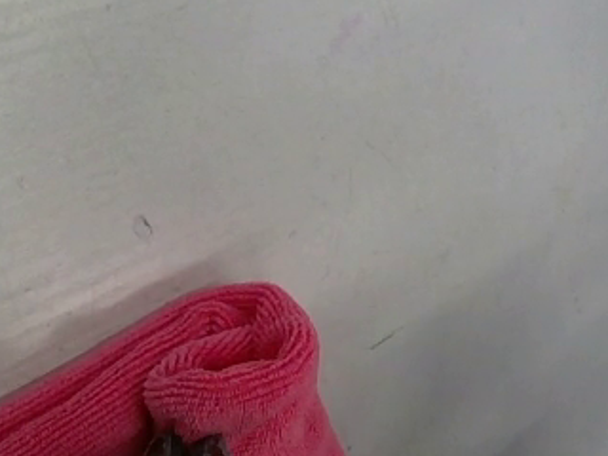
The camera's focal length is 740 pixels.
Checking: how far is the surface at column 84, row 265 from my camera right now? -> 6.0 inches from the camera.
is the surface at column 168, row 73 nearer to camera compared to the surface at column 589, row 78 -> yes
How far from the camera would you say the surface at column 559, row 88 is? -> 10.1 inches, roughly.
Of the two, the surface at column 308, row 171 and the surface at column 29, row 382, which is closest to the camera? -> It looks like the surface at column 29, row 382 is nearer.
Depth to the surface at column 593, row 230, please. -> It's roughly 10.9 inches from the lens.
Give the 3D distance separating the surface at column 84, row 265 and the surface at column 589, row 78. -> About 7.5 inches.
